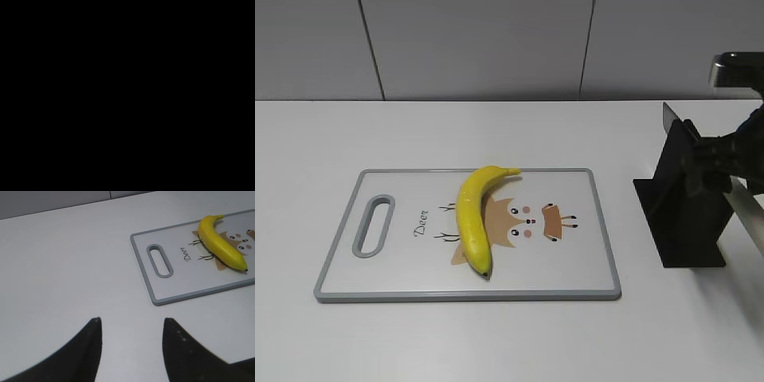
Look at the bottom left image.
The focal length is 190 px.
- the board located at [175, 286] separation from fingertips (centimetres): 29.9
